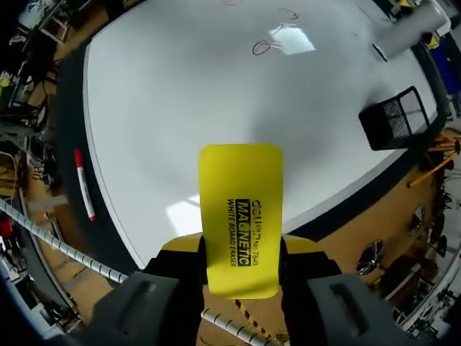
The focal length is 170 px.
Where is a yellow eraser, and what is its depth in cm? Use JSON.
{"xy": [241, 176], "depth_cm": 8.8}
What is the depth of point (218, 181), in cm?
8.8
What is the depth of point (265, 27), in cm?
22.8
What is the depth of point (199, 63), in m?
0.227
